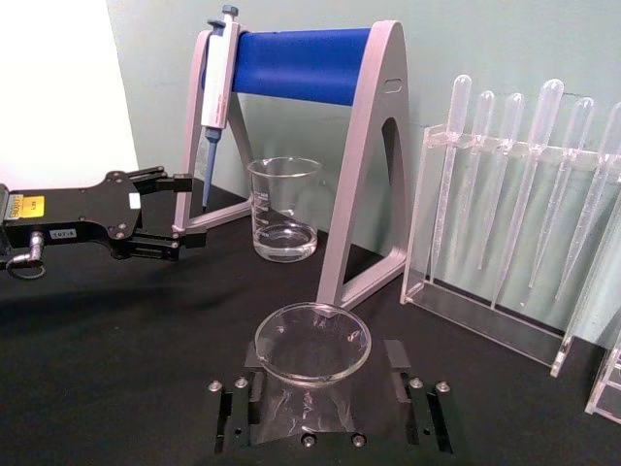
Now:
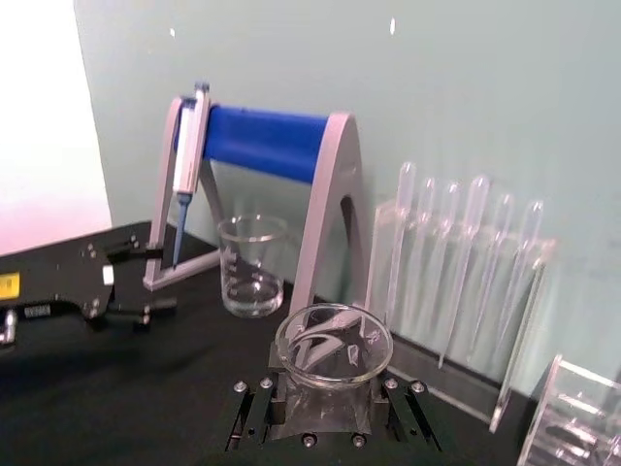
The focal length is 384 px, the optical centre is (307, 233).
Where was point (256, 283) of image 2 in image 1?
[288, 230]
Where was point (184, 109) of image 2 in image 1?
[212, 36]
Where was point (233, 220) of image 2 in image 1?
[263, 162]
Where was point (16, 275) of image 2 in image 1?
[41, 197]
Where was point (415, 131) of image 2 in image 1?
[470, 44]
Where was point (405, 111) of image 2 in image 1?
[458, 21]
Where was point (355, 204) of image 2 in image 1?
[399, 129]
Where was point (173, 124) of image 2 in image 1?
[200, 57]
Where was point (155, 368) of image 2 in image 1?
[186, 307]
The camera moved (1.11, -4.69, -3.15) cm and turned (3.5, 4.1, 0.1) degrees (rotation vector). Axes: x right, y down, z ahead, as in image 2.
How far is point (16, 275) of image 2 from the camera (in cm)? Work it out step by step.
Same point in image 1: (41, 197)
Lens distortion: small
Corrected for the turn = (41, 197) rotated by (-3.5, -4.1, -0.1) degrees = (-1, 220)
Shift in y = 220 - 275 = -55 px
Pixels from centre = 220 - 233 = -13 px
Depth = (focal length * move down - pixels from centre * move ahead) / shift = (384 * (-4.69) - (-13) * (-3.15)) / (-55) = (-1800.96 - 40.95) / (-55) = -1841.91 / (-55) = 33.5 cm
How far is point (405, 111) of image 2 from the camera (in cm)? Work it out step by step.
Same point in image 1: (458, 21)
Lens distortion: small
Corrected for the turn = (458, 21) rotated by (-3.5, -4.1, -0.1) degrees = (423, 55)
Shift in y = 55 - 111 = -56 px
Pixels from centre = 55 - 233 = -178 px
Depth = (focal length * move down - pixels from centre * move ahead) / shift = (384 * (-4.69) - (-178) * (-3.15)) / (-56) = (-1800.96 - 560.7) / (-56) = -2361.66 / (-56) = 42.2 cm
